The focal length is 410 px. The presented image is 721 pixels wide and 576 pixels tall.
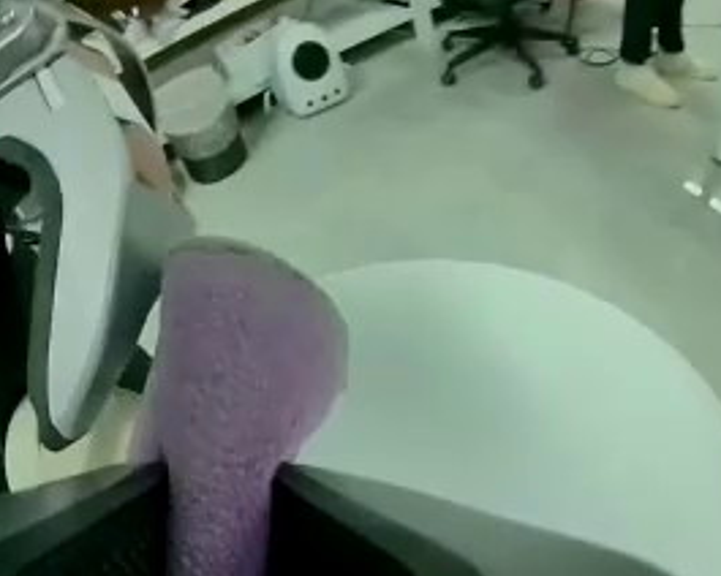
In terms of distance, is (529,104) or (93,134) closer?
(93,134)

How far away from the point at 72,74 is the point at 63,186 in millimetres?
39

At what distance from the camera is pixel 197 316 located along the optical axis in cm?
9.2

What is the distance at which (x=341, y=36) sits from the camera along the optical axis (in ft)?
6.96

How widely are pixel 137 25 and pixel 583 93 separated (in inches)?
79.84

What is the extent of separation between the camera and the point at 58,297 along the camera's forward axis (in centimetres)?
9.8

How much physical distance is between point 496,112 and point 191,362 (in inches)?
78.01

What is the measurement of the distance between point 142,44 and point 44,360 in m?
2.01

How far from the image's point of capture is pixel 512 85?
73.07 inches

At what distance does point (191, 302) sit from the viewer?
9.2 cm

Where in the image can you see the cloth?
(243, 398)

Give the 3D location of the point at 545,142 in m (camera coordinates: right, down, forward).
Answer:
(0.769, -0.567, 1.659)

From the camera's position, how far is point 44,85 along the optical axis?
0.10 metres

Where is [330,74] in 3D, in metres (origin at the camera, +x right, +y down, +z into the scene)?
(-0.101, -1.032, 1.883)

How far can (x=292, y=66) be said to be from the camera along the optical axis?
70.07 inches

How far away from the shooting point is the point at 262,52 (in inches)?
70.98
